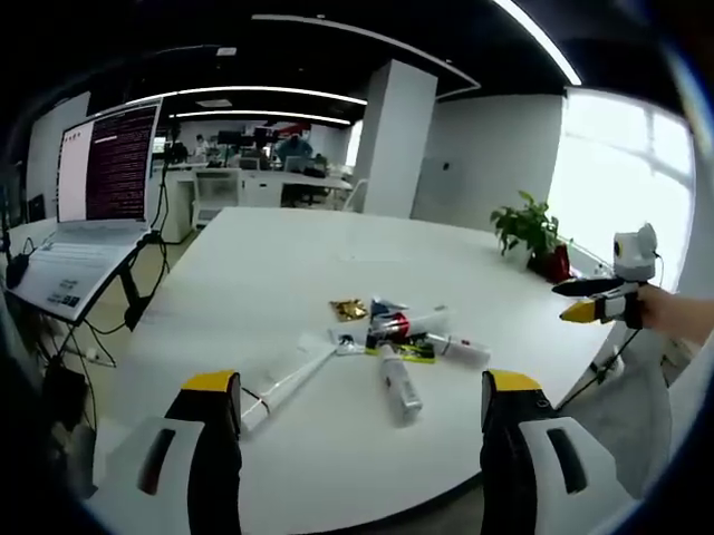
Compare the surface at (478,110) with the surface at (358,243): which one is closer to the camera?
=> the surface at (358,243)
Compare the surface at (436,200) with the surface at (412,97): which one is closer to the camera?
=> the surface at (412,97)
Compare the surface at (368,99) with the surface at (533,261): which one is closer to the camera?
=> the surface at (533,261)
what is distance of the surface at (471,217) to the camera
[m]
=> 2.94 meters
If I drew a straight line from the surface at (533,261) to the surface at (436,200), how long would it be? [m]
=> 2.81 meters
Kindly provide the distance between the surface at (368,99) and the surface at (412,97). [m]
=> 0.67 meters
